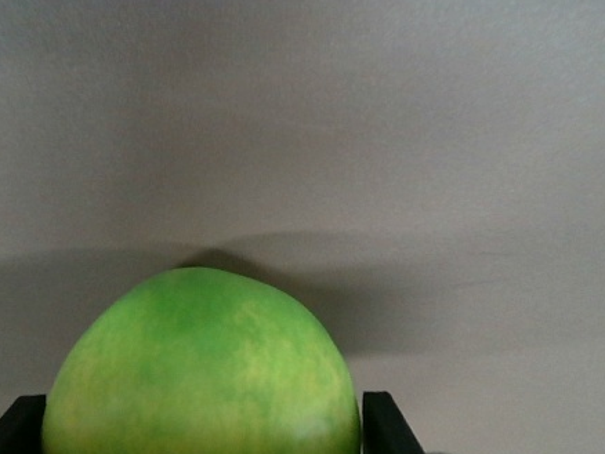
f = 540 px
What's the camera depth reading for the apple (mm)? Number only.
111
